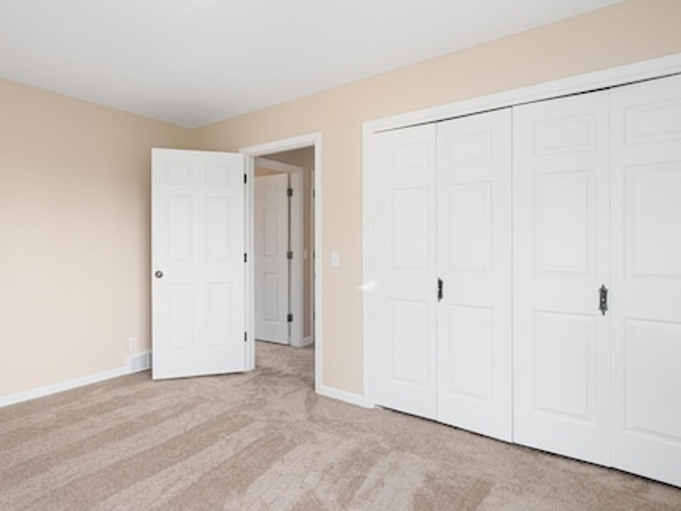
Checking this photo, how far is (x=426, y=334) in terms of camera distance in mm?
2983

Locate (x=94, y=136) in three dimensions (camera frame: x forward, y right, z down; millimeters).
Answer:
(3390, -2230, -1077)

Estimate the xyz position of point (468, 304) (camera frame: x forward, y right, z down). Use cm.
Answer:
(283, 80, 31)

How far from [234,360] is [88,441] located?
1.58 metres

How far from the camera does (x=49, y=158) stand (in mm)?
3073

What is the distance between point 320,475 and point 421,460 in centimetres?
61

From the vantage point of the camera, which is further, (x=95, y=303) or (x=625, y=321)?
(x=95, y=303)

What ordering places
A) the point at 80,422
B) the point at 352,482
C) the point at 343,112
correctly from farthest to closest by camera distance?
the point at 343,112
the point at 80,422
the point at 352,482

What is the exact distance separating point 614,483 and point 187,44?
3425 mm

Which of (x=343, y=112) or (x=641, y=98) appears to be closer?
(x=641, y=98)

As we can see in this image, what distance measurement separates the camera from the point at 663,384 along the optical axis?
7.61 feet

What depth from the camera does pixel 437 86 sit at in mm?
2872

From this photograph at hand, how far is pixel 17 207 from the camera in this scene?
9.46 feet

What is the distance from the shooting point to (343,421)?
291cm

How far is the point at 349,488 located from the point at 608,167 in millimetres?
2149

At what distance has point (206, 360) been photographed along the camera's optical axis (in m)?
3.74

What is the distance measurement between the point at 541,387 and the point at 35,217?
380 centimetres

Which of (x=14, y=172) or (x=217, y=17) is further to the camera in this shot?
(x=14, y=172)

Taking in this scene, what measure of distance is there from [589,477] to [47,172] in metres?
4.18

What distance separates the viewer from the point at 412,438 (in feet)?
8.89

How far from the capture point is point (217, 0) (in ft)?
6.71

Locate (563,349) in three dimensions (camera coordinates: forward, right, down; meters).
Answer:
(2.55, 1.23, 0.53)

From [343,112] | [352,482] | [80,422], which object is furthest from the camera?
[343,112]
